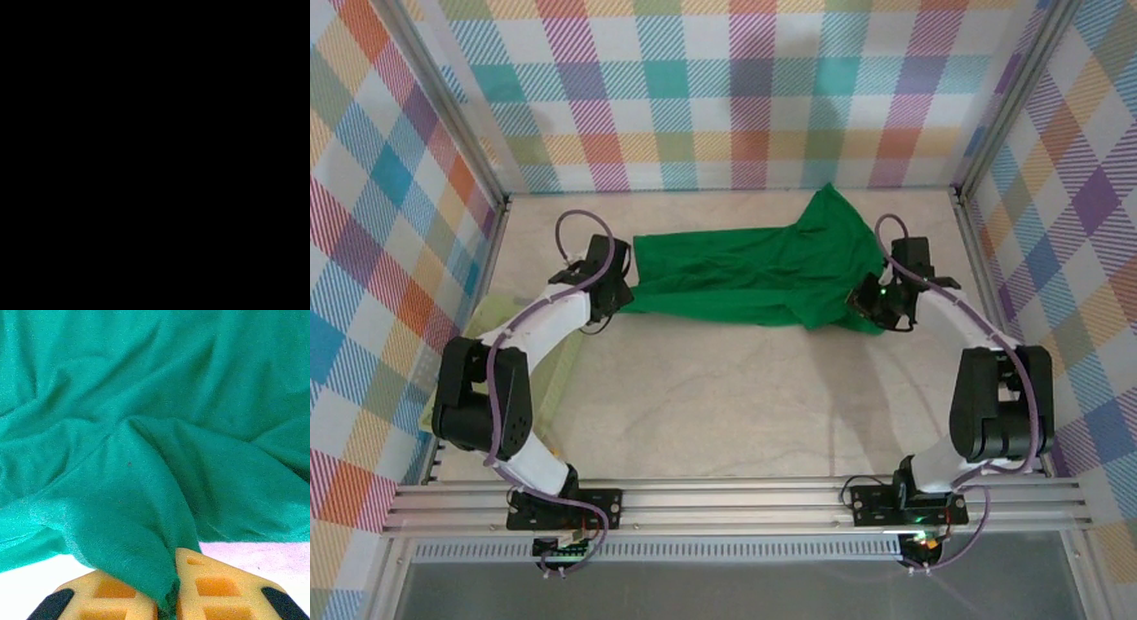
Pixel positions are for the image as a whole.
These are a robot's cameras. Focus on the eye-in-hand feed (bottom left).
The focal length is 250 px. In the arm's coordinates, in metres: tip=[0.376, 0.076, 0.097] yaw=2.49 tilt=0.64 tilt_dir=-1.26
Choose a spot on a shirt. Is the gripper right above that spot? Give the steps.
Shirt: at (153, 407)
Going straight down, the gripper lands at: (225, 513)
Gap right in the picture: about -0.052 m
Gap up in the picture: about 0.066 m
Picture right, in the arm's axes = (cos(yaw), sin(yaw)) = (cos(2.49), sin(2.49)) = (-0.795, 0.606)
Picture up, in the arm's axes = (-sin(yaw), cos(yaw)) = (-0.606, -0.795)
Move = gap right * picture right + gap up * picture up = -0.052 * (-0.795, 0.606) + 0.066 * (-0.606, -0.795) = (0.001, -0.084) m
Target = tip + move = (0.376, 0.076) + (0.001, -0.084) = (0.377, -0.008) m
Distance to move = sqrt(0.001^2 + (-0.084)^2) = 0.084 m
Lined up (within 0.02 m)? 0.084 >= 0.02, so no
